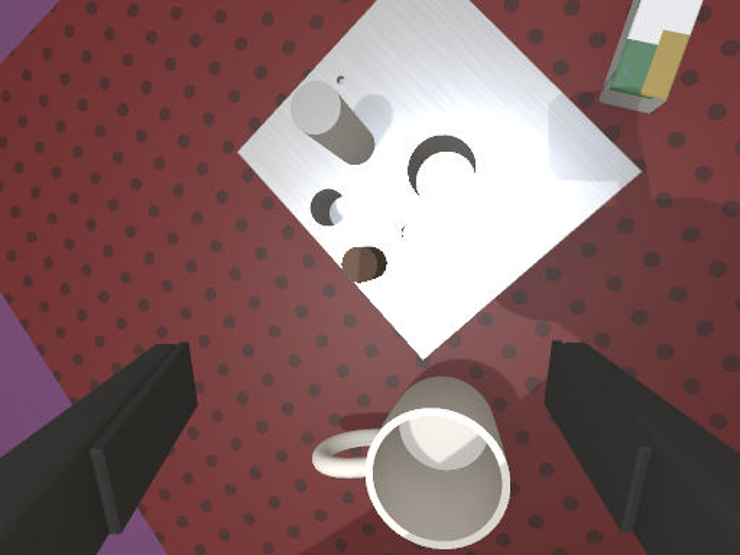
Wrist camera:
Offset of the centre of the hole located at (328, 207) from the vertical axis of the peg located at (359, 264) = 36 mm
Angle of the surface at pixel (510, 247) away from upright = 90°
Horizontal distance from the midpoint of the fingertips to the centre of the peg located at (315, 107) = 88 mm
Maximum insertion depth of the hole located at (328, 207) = 35 mm
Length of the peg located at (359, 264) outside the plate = 26 mm
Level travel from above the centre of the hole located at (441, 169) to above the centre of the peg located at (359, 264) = 58 mm
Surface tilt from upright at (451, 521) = 2°
